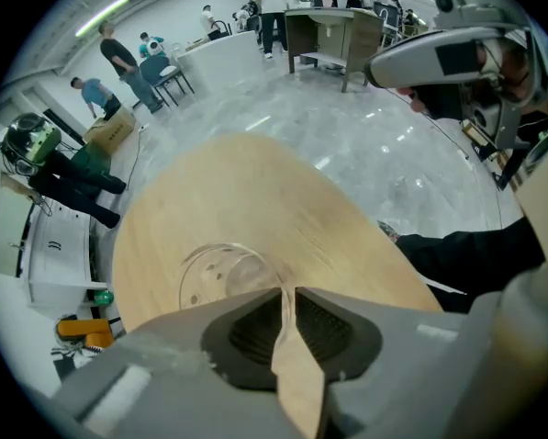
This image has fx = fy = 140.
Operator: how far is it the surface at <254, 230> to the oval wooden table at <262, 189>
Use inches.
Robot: Approximately 2.3 inches.
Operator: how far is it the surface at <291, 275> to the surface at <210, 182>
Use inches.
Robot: Approximately 7.2 inches.
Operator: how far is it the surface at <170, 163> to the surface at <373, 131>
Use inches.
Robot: Approximately 59.5 inches.
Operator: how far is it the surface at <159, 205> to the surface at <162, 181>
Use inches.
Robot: Approximately 2.2 inches.
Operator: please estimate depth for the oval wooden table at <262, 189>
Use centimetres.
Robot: Approximately 18.9 centimetres.
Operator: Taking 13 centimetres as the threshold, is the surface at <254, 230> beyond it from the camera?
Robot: Yes.
